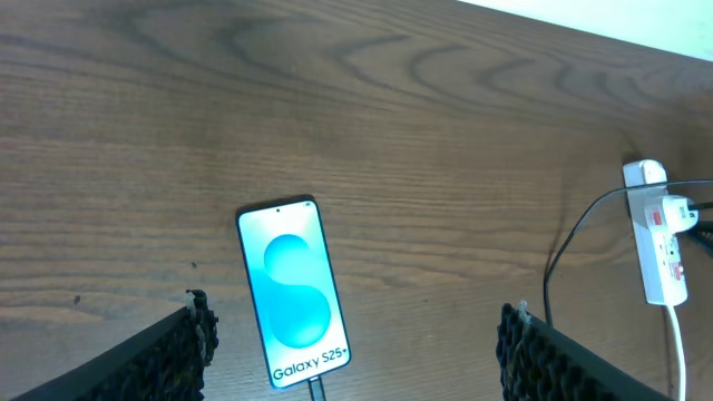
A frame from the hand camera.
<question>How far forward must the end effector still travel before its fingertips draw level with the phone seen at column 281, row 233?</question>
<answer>Roughly 20.9 centimeters.</answer>
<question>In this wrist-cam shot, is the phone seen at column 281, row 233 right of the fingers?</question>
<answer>no</answer>
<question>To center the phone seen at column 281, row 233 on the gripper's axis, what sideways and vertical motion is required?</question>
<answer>7.0 centimeters to the left; 9.7 centimeters down.</answer>
